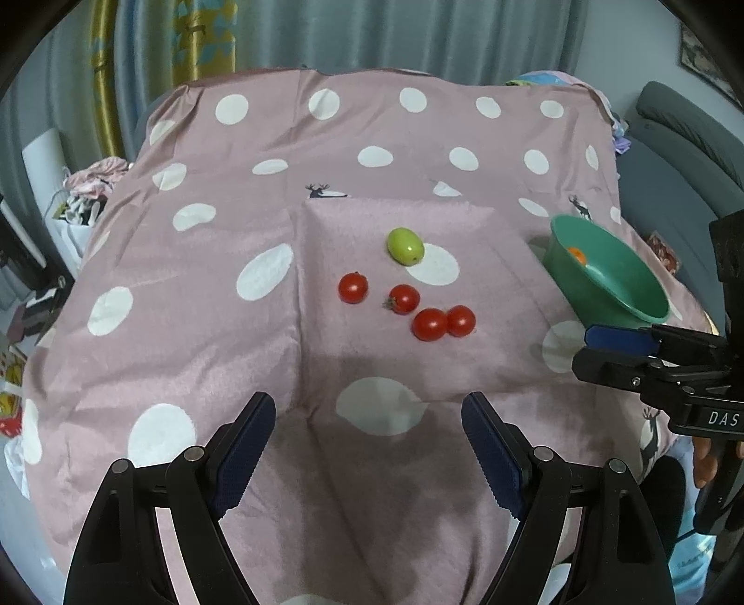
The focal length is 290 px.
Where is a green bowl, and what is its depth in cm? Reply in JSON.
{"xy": [613, 274], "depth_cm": 32.6}
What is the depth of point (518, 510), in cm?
5.7
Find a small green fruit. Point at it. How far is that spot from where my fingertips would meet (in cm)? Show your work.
Where the fingertips would meet: at (368, 392), depth ≈ 13.1 cm
Small green fruit: at (404, 244), depth ≈ 29.8 cm
Ahead = object depth − fingertip depth = 29.8 − 13.1 = 16.7 cm
Right of the fingertips ≈ 3.8 cm
Down from the fingertips ≈ -11.4 cm
Total distance = √(ahead² + right² + down²) = √(16.7² + 3.8² + (-11.4)²) = 20.6 cm
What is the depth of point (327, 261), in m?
0.301
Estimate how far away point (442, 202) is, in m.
0.367
